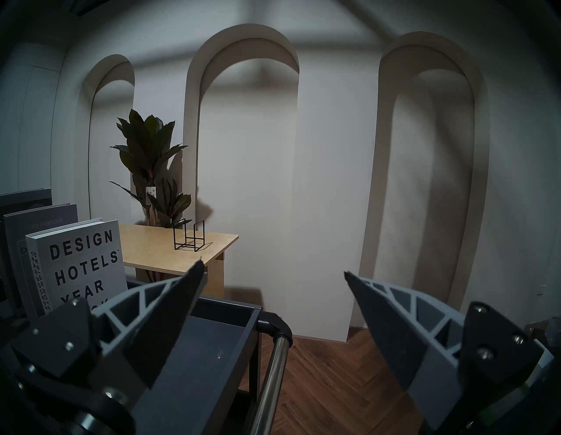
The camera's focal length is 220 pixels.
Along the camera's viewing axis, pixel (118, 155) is 178.1 cm out.
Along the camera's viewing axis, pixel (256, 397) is 42.5 cm out.
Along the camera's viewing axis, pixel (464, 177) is 133.8 cm out.
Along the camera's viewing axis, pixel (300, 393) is 105.8 cm out.
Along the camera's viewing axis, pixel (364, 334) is 154.6 cm out.
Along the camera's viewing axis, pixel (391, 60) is 131.1 cm out.
